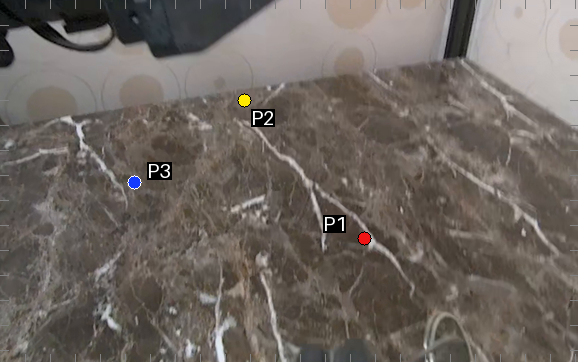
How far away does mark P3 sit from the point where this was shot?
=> 20.2 in.
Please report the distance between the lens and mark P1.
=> 17.9 in.
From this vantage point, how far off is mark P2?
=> 25.5 in.
